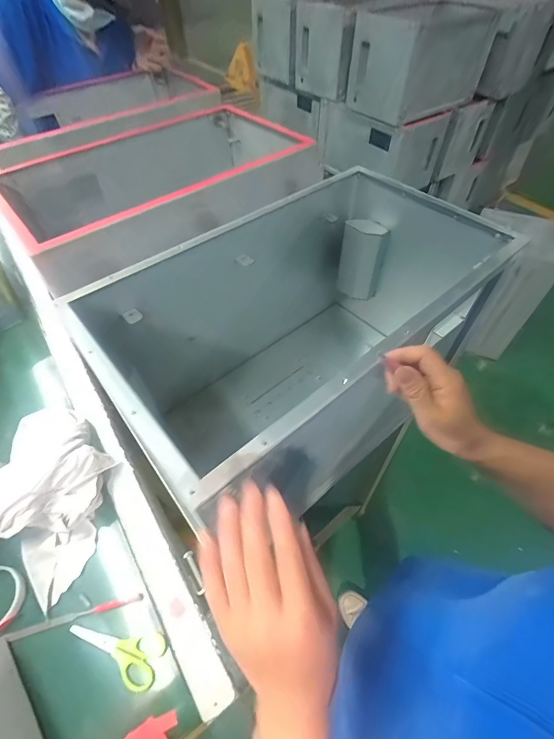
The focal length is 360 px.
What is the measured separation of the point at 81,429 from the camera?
1.978 feet

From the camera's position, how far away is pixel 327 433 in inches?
18.89

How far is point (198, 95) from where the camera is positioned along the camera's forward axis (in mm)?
908

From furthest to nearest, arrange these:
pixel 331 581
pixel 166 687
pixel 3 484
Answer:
pixel 331 581 > pixel 3 484 > pixel 166 687

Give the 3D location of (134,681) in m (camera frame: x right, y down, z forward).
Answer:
(-0.174, 0.381, 0.434)

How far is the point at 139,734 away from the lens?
1.353 ft

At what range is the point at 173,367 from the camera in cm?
64.2

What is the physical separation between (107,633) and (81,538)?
0.137 m

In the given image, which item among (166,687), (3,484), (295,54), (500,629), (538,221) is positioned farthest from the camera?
(295,54)

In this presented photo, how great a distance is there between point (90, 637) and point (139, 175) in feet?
2.659

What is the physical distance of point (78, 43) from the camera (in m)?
0.894

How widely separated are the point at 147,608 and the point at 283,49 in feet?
7.416

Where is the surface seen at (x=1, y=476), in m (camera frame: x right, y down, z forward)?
(-0.410, 0.159, 0.529)

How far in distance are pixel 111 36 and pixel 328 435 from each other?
1.157m

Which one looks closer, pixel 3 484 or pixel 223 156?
pixel 3 484

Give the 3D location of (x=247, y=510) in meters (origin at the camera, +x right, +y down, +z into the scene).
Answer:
(-0.020, 0.094, 0.237)

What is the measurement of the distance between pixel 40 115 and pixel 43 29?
180 mm

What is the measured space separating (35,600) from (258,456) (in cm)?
45.3

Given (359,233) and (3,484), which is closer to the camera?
(3,484)

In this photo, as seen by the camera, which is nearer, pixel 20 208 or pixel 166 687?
pixel 166 687

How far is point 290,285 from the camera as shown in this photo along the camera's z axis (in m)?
0.710

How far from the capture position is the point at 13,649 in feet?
1.507

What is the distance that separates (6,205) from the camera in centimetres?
54.8
